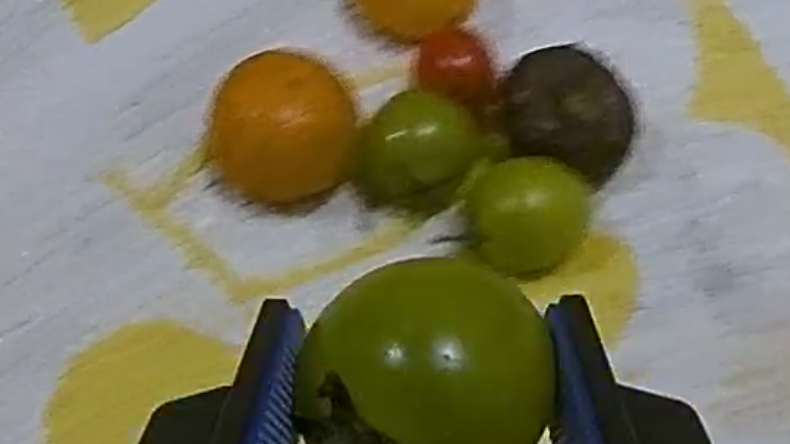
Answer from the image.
(1) Versus the green tomato at pixel column 428, row 367, is the big orange at pixel column 282, row 128 further right or further left in the image?
(A) right (B) left
Solution: (B) left
(2) Is the big orange at pixel column 282, row 128 over 2 cm wide?
(A) Yes (B) No
Solution: (A) Yes
(3) From the camera's point of view, does the small red tomato at pixel column 452, row 62 need to move closer or farther to get to the green tomato at pixel column 428, row 367?
(A) farther (B) closer
Solution: (B) closer
(4) The big orange at pixel column 282, row 128 stays where it is. Does the small red tomato at pixel column 452, row 62 need to be moved left or right to reach it?
(A) right (B) left
Solution: (B) left
(5) In the displayed image, does the green tomato at pixel column 428, row 367 lie down or up relative to the small red tomato at pixel column 452, row 62?
(A) down (B) up
Solution: (A) down
(6) On screen, must the big orange at pixel column 282, row 128 move down or up to reach the green tomato at pixel column 428, row 367?
(A) up (B) down
Solution: (B) down
(7) The green tomato at pixel column 428, row 367 is fixed in place. Closer to the camera or farther from it: which way does the big orange at pixel column 282, row 128 have to go to reach it?
(A) farther (B) closer
Solution: (B) closer
